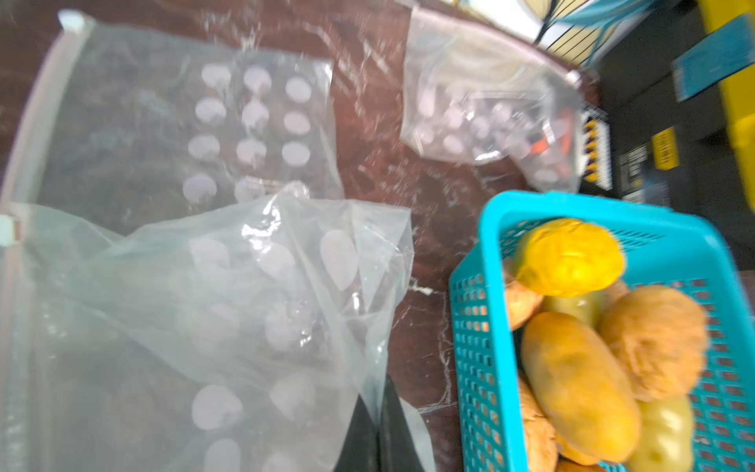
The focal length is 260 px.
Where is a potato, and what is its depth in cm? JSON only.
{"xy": [575, 374], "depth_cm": 17.4}
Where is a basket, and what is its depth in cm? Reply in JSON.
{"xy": [674, 248], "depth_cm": 25.5}
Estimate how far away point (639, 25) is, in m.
0.40
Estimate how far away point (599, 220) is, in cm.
21.0
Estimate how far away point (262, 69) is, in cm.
27.3
